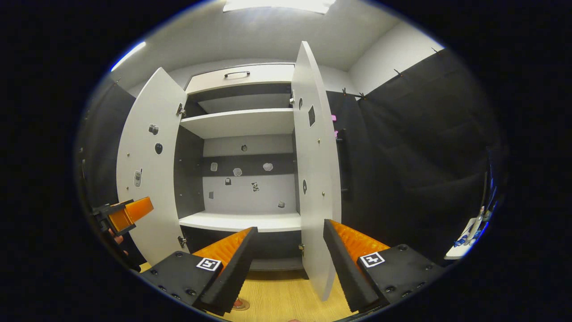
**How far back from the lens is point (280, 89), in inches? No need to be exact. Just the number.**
21

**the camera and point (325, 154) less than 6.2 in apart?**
no

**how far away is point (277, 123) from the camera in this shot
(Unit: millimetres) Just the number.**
569

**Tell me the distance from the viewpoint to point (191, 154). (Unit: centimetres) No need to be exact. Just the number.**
56

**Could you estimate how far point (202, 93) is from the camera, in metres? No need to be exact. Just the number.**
0.47

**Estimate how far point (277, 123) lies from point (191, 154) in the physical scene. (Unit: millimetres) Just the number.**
429

